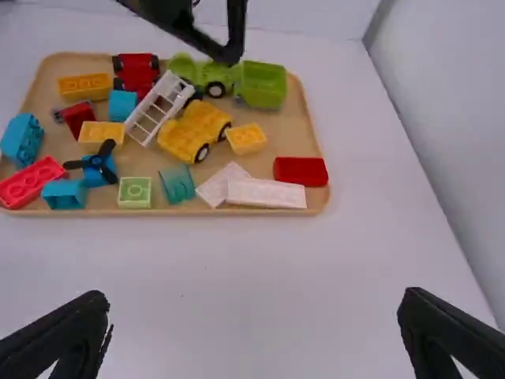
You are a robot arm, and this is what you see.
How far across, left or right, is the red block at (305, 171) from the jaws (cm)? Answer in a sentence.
I need to move sideways to line up with the red block at (305, 171), and the move is 6.3 cm to the right.
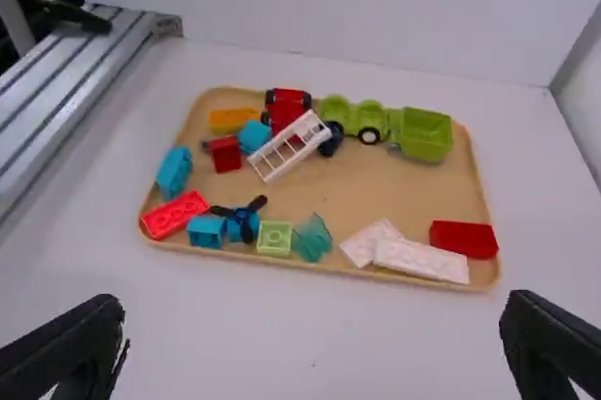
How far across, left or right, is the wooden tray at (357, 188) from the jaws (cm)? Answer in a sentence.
I need to move sideways to line up with the wooden tray at (357, 188), and the move is 5.2 cm to the right.
